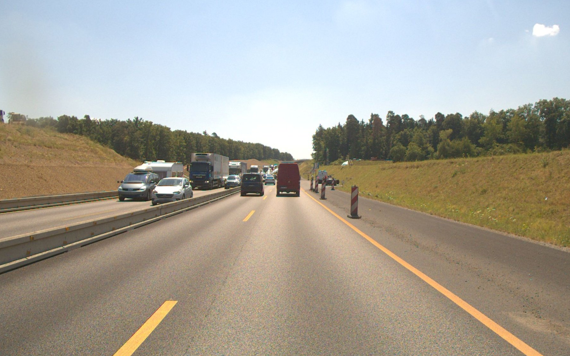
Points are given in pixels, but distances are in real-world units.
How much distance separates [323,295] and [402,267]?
282cm

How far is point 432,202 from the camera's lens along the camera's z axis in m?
33.3

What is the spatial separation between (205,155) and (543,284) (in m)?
53.0

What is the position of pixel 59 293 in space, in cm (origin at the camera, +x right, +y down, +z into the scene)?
(-298, 146, 684)

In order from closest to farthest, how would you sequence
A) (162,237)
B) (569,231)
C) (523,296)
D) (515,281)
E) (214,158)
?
(523,296) → (515,281) → (162,237) → (569,231) → (214,158)

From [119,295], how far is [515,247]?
928cm

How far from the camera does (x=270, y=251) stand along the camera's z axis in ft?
35.9

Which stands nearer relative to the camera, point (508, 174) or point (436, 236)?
point (436, 236)

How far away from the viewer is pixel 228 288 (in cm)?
720

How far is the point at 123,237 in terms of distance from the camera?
13.2 m

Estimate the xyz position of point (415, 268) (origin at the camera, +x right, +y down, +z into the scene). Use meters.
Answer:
(2.27, 1.51, 8.93)

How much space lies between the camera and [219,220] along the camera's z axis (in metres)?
18.4

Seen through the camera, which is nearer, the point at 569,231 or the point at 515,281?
the point at 515,281

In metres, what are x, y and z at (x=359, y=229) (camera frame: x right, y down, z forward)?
(2.31, 1.50, 15.81)

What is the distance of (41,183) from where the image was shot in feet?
248

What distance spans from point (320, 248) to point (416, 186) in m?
32.9

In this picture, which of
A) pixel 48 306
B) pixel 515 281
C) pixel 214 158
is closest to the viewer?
pixel 48 306

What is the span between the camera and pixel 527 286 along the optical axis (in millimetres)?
7587

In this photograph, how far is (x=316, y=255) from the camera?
10375mm

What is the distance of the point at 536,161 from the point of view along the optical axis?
27.3 metres

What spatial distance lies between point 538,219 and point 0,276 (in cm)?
1822

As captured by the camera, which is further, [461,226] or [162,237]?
[461,226]

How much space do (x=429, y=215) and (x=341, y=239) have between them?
10.7 m
